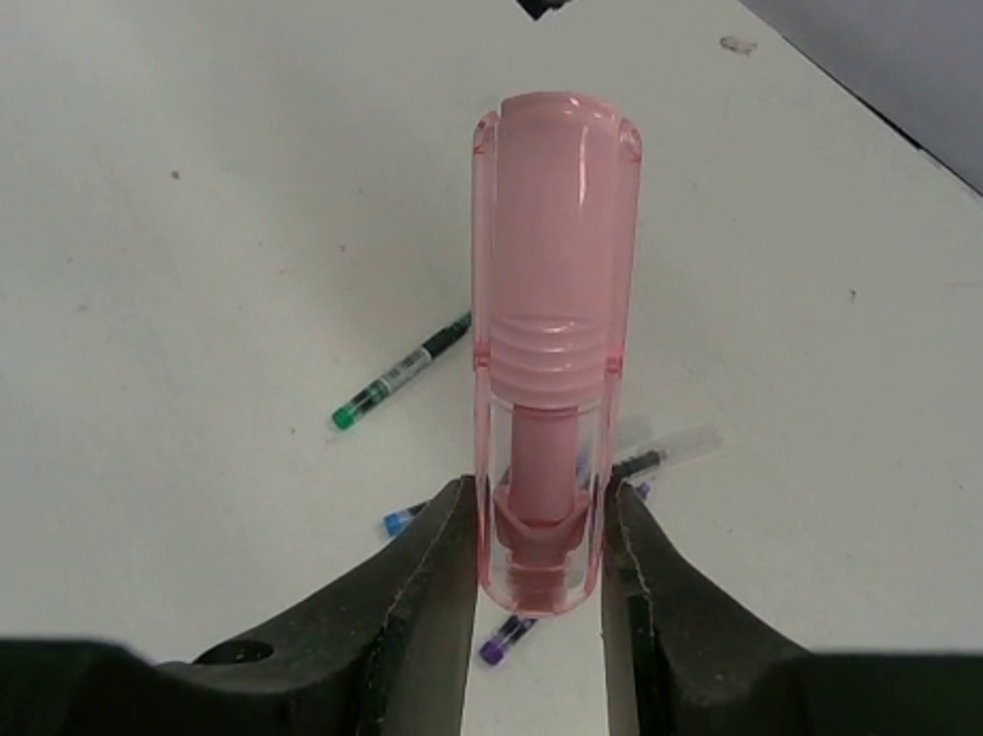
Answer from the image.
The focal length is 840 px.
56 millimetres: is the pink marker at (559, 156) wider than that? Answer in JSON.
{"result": false}
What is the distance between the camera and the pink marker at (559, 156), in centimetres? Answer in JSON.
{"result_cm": 12.7}
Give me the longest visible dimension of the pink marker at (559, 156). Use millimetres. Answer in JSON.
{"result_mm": 85}
